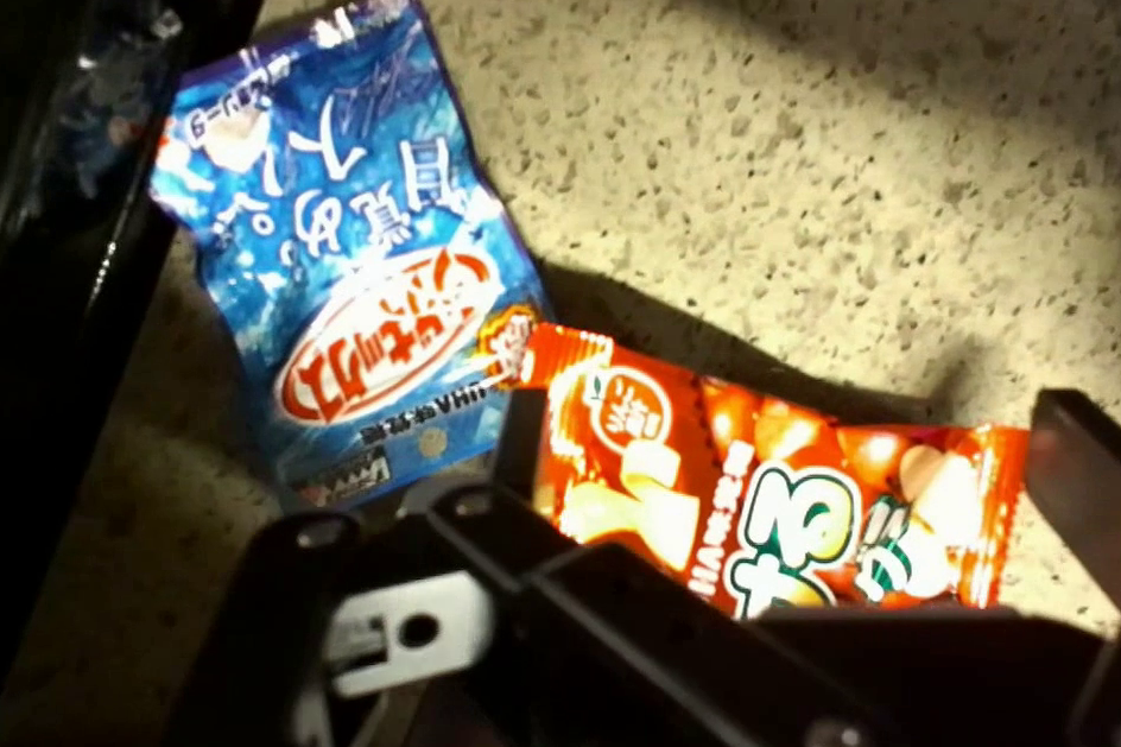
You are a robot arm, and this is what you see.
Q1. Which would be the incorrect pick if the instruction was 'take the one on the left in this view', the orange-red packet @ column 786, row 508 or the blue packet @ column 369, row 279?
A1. the orange-red packet

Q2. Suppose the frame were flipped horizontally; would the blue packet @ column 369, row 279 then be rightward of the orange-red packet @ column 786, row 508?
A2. yes

